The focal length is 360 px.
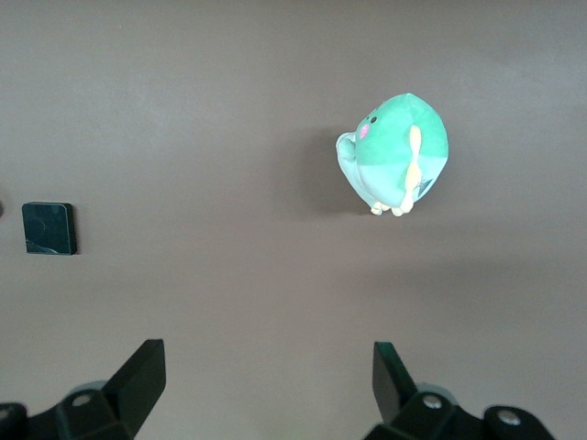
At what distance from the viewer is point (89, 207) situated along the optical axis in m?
0.572

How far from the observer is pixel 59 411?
104 mm

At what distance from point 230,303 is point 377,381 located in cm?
48.9

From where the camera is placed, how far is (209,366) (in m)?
0.624

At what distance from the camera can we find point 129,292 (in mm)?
599

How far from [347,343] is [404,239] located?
204 millimetres

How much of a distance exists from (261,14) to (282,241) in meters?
0.342

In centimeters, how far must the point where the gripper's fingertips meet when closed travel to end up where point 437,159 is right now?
30.2

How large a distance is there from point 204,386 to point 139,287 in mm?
213

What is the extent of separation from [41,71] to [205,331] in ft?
1.584

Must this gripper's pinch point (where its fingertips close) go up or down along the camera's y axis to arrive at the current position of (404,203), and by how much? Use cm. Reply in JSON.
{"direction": "up", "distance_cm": 8.0}

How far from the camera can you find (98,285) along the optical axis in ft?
1.959

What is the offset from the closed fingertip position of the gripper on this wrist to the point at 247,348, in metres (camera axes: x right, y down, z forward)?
(-0.074, 0.162, 0.453)

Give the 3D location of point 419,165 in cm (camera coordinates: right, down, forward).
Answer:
(13.1, -5.9, 37.5)

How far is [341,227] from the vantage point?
574 mm

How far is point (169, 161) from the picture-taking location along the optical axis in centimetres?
55.6

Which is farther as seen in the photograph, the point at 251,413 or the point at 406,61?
the point at 251,413

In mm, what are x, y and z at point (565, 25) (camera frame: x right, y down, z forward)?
(393, -286, 514)

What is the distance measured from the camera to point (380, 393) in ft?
0.440

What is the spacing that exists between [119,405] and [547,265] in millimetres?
665

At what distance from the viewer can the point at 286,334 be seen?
610 millimetres

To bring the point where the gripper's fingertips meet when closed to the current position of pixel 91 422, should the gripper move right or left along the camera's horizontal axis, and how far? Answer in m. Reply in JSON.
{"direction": "left", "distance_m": 0.047}

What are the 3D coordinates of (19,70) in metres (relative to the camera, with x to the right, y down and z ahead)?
(-0.417, -0.229, 0.531)

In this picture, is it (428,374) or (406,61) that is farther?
(428,374)

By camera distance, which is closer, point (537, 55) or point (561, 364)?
point (537, 55)
